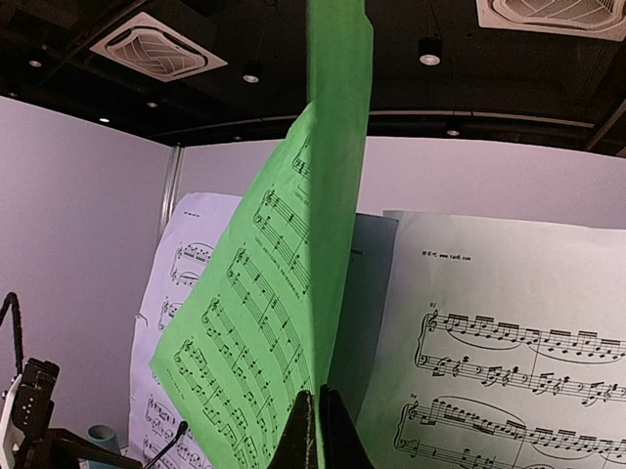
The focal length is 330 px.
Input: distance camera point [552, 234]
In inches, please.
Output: 4.7 in
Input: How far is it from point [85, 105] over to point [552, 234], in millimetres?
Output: 4542 mm
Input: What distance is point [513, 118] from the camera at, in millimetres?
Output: 2630 mm
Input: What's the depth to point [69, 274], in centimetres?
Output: 69.3 cm
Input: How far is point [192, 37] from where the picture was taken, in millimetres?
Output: 2220 mm
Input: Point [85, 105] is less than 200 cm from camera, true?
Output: no
